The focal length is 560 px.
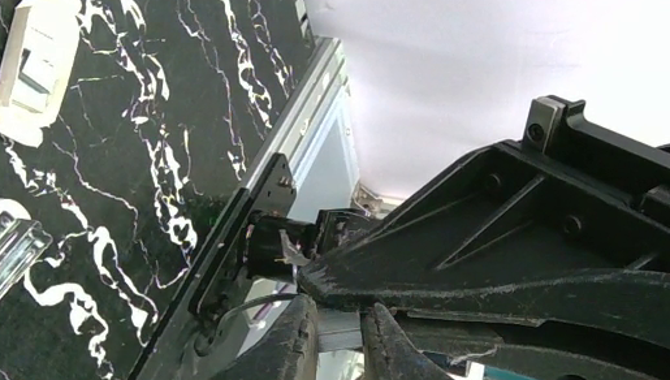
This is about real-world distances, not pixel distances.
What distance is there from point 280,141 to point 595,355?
481 millimetres

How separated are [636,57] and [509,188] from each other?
0.51 metres

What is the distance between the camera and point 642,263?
0.478 ft

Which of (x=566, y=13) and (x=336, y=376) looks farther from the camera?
(x=336, y=376)

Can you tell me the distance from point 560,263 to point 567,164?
0.140 feet

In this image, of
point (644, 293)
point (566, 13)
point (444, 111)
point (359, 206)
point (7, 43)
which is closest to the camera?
point (644, 293)

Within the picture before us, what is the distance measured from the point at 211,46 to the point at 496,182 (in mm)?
337

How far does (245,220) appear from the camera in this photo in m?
0.54

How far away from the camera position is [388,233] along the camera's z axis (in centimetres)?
17.0

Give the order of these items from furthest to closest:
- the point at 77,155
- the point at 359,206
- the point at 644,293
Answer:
the point at 359,206 → the point at 77,155 → the point at 644,293

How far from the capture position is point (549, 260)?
0.16 metres

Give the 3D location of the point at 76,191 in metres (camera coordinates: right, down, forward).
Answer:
(-0.157, 0.002, 0.345)

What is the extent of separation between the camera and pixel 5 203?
29.0 centimetres

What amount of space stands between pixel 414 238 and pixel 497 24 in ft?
1.69

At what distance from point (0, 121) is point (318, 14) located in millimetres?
455

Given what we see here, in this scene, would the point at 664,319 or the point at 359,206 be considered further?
the point at 359,206

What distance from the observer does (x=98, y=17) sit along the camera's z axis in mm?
347

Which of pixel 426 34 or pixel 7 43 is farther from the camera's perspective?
pixel 426 34

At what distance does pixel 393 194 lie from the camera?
2.905 feet

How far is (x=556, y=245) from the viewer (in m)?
0.16

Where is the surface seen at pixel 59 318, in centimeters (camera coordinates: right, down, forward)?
(-16.9, 7.9, 34.3)

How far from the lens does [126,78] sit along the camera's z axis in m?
0.38

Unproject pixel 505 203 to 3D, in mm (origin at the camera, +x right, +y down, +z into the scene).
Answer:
(52, 4, 169)
